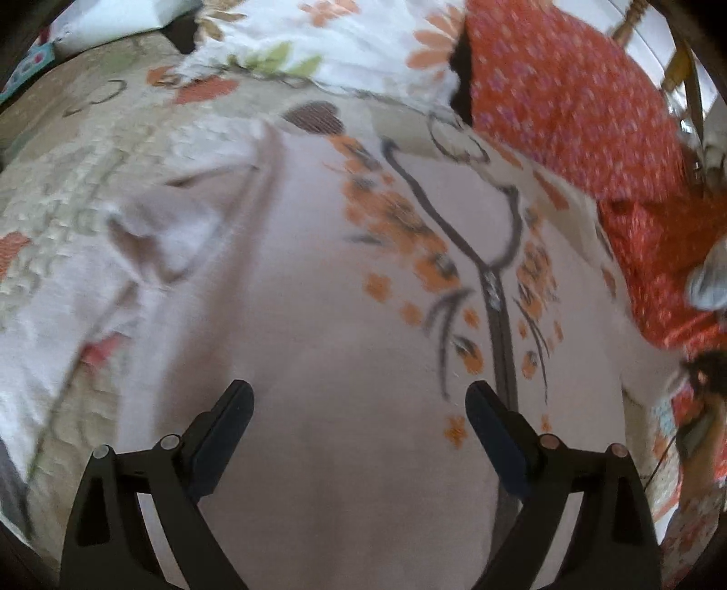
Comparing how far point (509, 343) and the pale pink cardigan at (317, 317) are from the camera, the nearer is the pale pink cardigan at (317, 317).
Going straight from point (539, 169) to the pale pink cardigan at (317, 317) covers 51.9cm.
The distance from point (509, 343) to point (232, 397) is 18.2cm.
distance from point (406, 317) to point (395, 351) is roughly 2.3cm
